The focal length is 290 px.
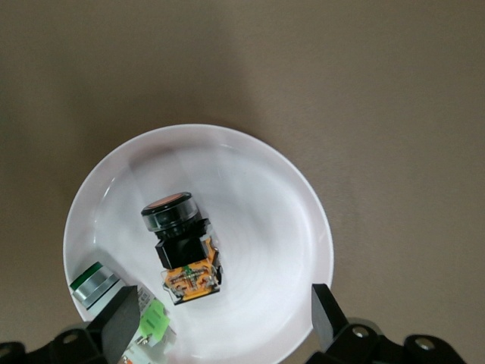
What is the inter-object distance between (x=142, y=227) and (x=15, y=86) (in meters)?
0.13

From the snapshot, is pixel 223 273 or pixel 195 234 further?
pixel 223 273

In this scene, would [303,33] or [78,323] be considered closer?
[303,33]

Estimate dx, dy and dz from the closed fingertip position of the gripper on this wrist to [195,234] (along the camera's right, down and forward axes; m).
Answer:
(-0.020, -0.027, 0.023)

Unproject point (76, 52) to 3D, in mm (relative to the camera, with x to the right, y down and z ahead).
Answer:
(-117, -91, 202)

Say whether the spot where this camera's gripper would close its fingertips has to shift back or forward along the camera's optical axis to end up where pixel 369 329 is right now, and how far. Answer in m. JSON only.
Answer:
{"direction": "back", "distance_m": 0.060}

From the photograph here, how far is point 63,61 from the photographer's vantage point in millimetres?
203

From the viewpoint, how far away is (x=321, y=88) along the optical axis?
20.0 centimetres

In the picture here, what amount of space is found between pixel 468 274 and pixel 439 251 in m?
0.03

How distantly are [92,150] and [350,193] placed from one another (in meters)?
0.19

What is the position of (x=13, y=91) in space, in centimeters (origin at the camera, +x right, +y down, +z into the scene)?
(-16.5, -6.5, 20.7)

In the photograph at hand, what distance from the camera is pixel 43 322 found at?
228mm

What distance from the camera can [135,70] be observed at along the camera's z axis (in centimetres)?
20.2

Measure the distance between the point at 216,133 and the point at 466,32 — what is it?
0.586ft

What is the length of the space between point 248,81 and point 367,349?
0.17 m

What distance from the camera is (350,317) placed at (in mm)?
220

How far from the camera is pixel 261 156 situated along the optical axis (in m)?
0.20

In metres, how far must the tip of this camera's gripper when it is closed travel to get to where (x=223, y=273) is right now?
0.05

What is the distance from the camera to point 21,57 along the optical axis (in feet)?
0.67

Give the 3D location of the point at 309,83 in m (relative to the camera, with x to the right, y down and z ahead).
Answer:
(0.045, -0.068, 0.200)

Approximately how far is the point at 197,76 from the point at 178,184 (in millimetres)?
75

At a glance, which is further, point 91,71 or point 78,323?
point 78,323

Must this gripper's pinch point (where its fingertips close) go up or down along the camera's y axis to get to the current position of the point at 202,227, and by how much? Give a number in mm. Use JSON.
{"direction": "up", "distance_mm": 31}

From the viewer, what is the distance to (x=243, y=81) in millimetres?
201

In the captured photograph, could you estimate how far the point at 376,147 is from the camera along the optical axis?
204 mm
